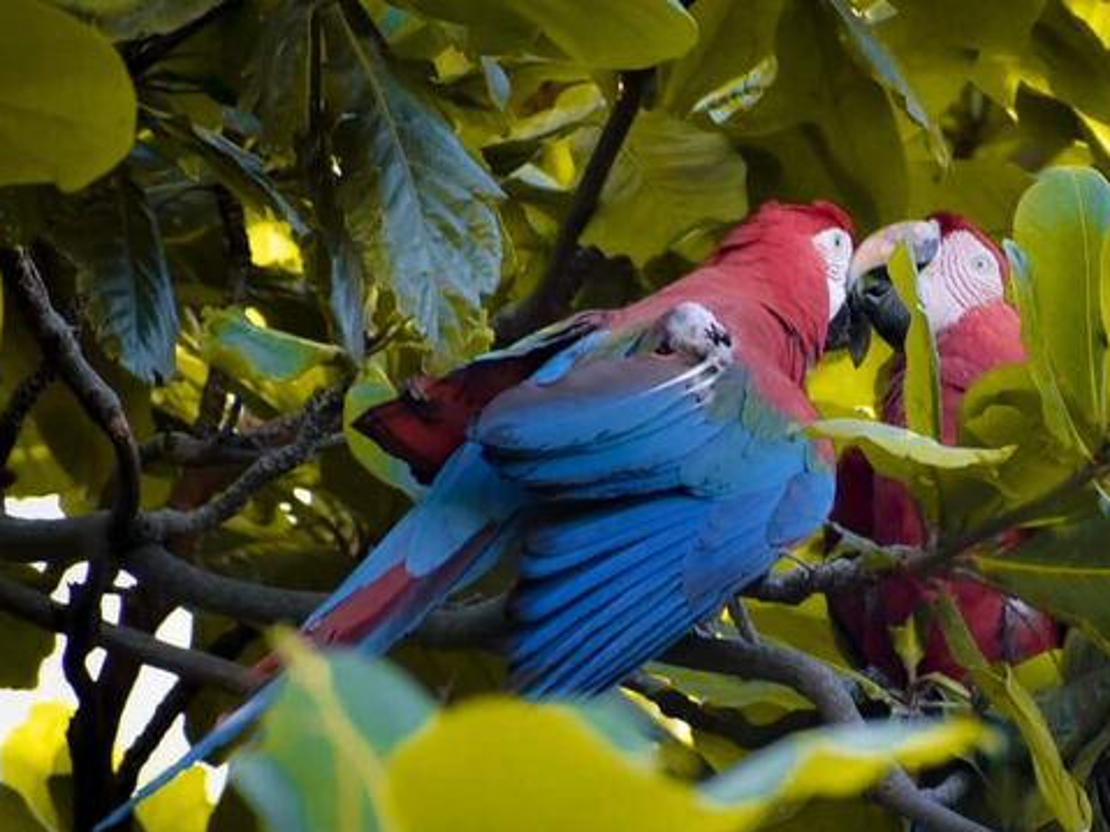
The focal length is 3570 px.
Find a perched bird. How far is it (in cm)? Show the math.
Location: (610, 466)
Edge pixels: (110, 821), (846, 286)
Size in the image = √((846 - 110)² + (821 - 286)²) = 910 px
True size ≈ 85.5 cm
Distance from the camera = focal length · true size / size in the image = 3570 · 85.5 / 910 = 335.4 cm
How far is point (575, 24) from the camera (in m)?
3.045
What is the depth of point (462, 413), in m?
3.253
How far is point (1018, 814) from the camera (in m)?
3.300
